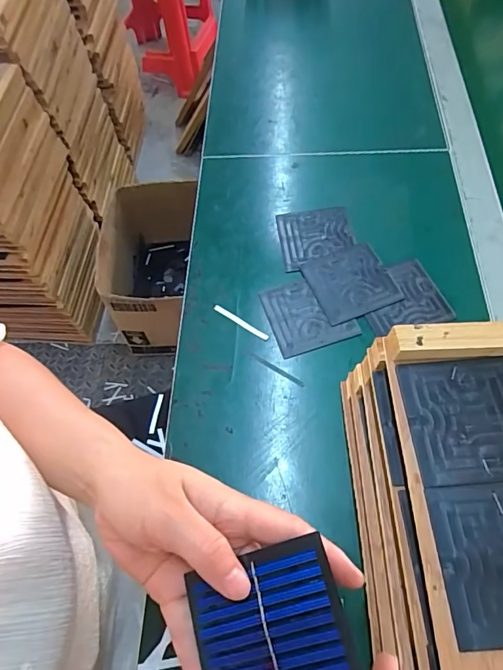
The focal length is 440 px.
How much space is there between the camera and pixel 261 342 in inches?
16.95

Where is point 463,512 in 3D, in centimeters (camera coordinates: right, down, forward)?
(12.3, 10.3, 25.6)

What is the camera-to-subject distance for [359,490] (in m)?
0.328

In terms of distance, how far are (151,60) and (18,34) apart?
87.6cm

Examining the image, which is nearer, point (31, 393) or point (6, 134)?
point (31, 393)

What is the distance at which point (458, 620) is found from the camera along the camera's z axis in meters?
0.232

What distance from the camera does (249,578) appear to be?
0.237 metres

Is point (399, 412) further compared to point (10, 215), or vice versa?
point (10, 215)

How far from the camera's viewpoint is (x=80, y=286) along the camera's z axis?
1146mm

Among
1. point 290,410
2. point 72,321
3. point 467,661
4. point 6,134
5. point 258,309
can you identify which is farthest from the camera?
point 72,321

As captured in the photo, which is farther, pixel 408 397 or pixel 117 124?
pixel 117 124

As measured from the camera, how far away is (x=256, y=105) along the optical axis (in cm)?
59.2

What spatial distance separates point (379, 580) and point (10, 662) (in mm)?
218

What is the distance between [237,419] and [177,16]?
5.572ft

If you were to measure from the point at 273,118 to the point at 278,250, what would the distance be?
213 mm

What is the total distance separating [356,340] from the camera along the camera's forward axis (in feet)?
1.393

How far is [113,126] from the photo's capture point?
4.381 feet

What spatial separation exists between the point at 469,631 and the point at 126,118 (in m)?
1.538

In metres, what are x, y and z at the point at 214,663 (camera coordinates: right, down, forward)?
(-0.019, 0.168, 0.226)

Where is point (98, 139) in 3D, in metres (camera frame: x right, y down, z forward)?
(-0.417, -0.534, 1.214)

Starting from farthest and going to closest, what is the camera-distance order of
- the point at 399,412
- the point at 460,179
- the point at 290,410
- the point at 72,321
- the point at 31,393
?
the point at 72,321, the point at 460,179, the point at 290,410, the point at 31,393, the point at 399,412

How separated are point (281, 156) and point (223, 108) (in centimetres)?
11.9

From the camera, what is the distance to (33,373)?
362 mm
